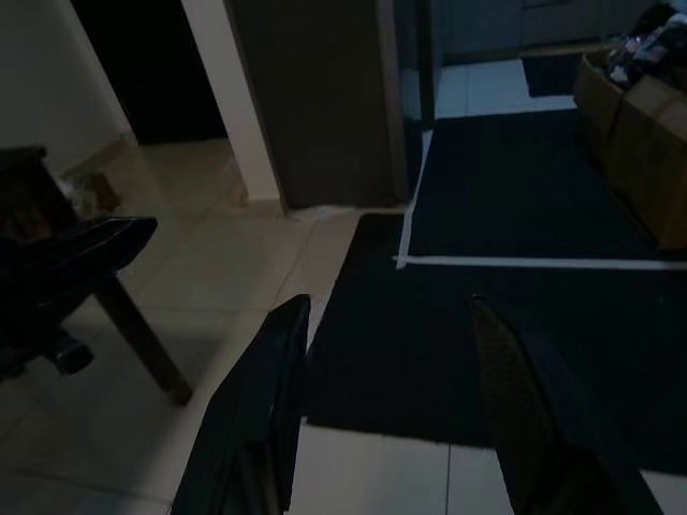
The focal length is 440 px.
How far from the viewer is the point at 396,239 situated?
139.2 cm

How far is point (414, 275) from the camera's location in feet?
4.085

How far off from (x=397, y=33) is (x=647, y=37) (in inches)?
30.17

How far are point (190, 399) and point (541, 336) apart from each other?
1.087m

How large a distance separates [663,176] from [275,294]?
106.9 centimetres

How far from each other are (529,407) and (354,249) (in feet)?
4.312

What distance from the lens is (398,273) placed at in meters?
1.262

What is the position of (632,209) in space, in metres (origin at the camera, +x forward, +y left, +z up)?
(1.275, -0.845, 0.127)

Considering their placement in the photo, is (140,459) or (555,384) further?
(140,459)

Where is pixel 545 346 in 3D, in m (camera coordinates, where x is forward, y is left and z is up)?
(0.080, -0.037, -0.017)

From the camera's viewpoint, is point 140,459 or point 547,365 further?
point 140,459

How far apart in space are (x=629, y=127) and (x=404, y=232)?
707 mm

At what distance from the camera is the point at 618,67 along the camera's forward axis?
4.543ft

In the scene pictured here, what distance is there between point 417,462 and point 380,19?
3.620 ft

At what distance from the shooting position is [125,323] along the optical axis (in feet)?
2.905

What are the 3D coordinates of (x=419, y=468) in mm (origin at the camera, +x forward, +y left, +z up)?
(824, -142, -406)

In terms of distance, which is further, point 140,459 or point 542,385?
point 140,459

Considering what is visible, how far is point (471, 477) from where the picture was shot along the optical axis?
2.607ft

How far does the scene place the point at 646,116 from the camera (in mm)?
1143

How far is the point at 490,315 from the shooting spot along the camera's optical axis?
0.095m

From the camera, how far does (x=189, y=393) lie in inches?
41.13
